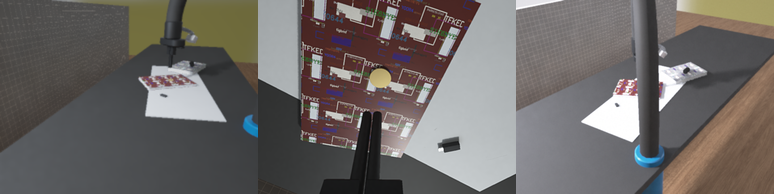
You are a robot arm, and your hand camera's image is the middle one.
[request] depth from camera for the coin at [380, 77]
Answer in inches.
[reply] I'd say 6.6 inches.
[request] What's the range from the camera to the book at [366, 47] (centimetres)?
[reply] That's 15.4 centimetres.
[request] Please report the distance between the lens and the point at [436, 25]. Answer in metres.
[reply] It's 0.144 metres away.
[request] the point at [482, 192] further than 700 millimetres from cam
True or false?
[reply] False
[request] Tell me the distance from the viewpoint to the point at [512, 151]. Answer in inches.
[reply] 10.0 inches, roughly.
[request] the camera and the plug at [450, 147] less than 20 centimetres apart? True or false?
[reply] False
